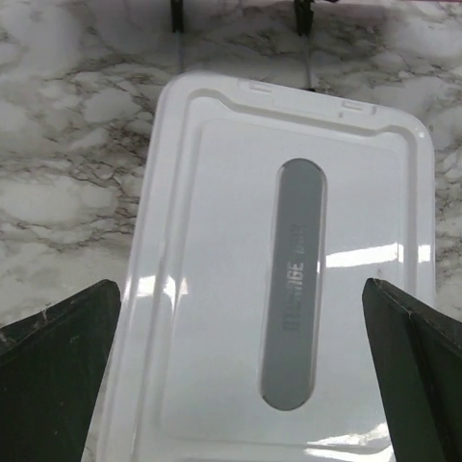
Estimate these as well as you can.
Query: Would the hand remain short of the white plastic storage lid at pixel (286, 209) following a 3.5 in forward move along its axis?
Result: Yes
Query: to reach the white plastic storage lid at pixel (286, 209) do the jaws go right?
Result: Yes
